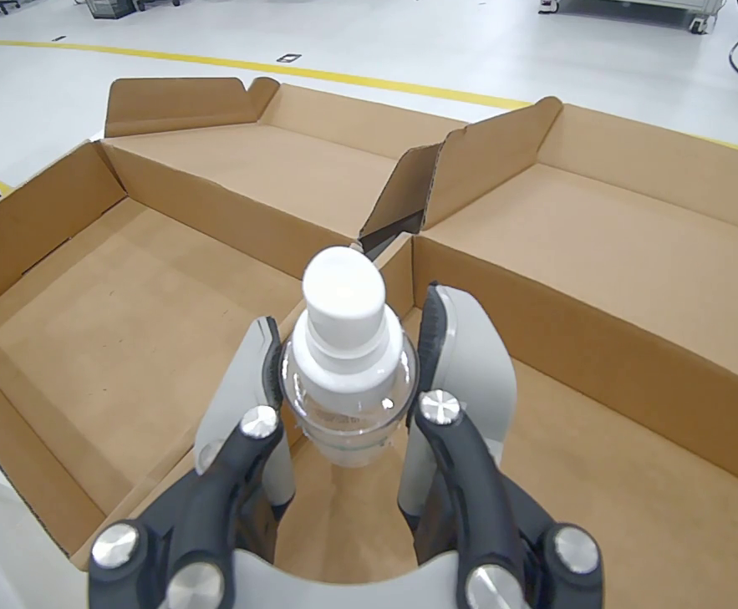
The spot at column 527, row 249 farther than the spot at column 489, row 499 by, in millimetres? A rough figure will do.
That's about 164 mm.
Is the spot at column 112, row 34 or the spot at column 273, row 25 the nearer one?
It's the spot at column 273, row 25.
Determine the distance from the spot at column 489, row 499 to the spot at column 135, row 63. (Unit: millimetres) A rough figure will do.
roughly 3343 mm
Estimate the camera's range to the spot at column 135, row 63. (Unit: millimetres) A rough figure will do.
I'd say 2553 mm.
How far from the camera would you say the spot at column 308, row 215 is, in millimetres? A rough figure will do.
Somewhere near 263 mm.
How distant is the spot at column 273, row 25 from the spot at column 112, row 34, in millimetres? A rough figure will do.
Straight line: 1546 mm.
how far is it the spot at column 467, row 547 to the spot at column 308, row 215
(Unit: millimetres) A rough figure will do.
Somewhere around 230 mm.
